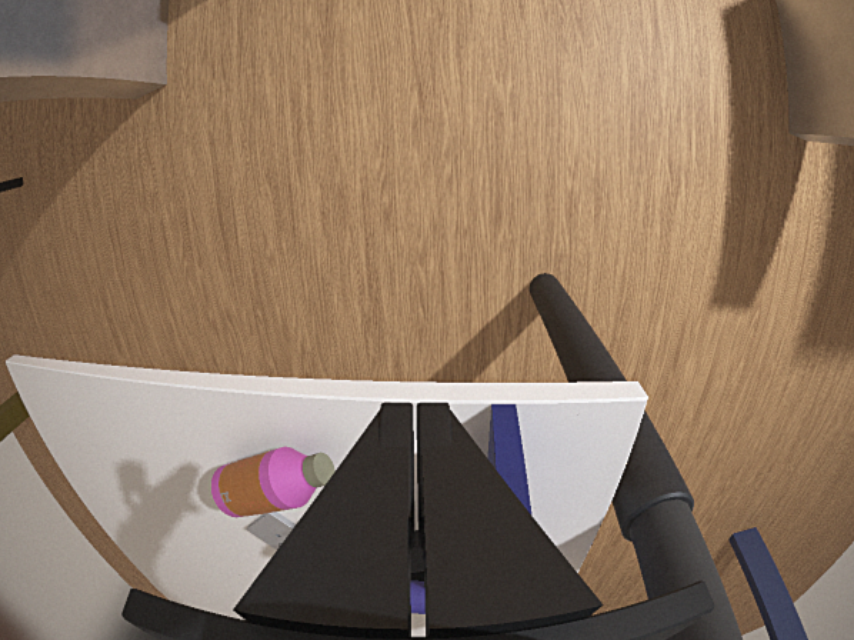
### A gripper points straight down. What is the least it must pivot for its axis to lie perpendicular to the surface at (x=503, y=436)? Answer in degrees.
90°

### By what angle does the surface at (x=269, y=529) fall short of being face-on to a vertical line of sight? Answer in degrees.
1°

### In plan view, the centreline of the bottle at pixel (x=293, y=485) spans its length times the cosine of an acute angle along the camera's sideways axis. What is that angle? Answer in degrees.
27°

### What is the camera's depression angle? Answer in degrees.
66°

